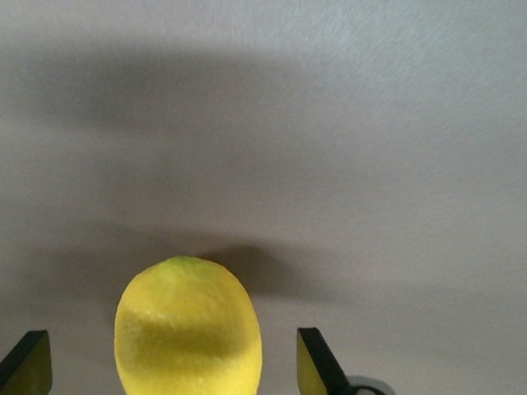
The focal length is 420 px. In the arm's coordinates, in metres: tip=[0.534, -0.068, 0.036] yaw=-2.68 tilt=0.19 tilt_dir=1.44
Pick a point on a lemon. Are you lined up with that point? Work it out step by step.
Lemon: at (189, 342)
Going straight down, the gripper lands at: (174, 333)
Offset right in the picture ~ 0.008 m
Offset up in the picture ~ 0.007 m, ignoring height (the point only appears below the landing spot because of the viewpoint)
Picture right, in the arm's axes = (cos(yaw), sin(yaw)) = (cos(-2.68), sin(-2.68)) = (-0.895, -0.445)
Picture up, in the arm's axes = (-sin(yaw), cos(yaw)) = (0.445, -0.895)
Move = offset right * picture right + offset up * picture up = 0.008 * (-0.895, -0.445) + 0.007 * (0.445, -0.895) = (-0.004, -0.010) m
Target = tip + move = (0.534, -0.068) + (-0.004, -0.010) = (0.530, -0.078) m
Distance to move = sqrt((-0.004)**2 + (-0.010)**2) = 0.011 m
Lined up (within 0.02 m)? 0.011 < 0.02, so yes
